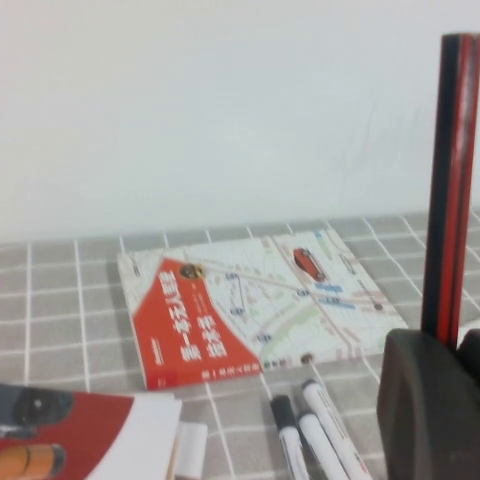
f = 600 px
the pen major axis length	53mm
